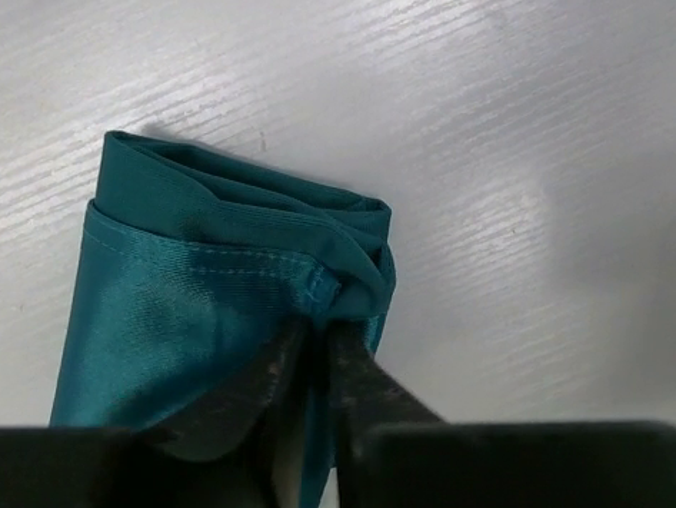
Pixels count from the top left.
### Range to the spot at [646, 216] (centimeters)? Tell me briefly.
Looks like 16.2 cm.

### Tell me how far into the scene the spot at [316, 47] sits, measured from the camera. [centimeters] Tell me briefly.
Somewhere near 14.7 cm.

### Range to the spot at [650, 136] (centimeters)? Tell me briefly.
Somewhere near 15.6 cm.

